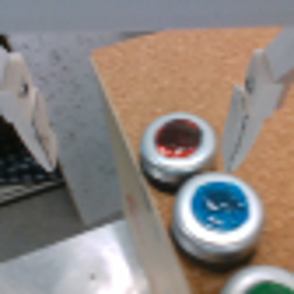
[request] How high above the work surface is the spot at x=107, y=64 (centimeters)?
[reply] Its height is 0.0 centimeters.
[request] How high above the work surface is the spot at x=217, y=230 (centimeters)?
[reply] Its height is 4.0 centimeters.
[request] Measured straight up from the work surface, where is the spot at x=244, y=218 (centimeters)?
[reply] Its height is 3.9 centimeters.
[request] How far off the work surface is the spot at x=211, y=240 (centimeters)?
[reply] It's 3.8 centimeters up.
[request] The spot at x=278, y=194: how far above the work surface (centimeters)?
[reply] It's 0.0 centimeters up.
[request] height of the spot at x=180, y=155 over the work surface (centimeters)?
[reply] It's 3.8 centimeters up.
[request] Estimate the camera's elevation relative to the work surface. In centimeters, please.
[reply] The camera is at 28.3 centimeters.
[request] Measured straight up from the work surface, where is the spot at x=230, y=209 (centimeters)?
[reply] Its height is 4.1 centimeters.
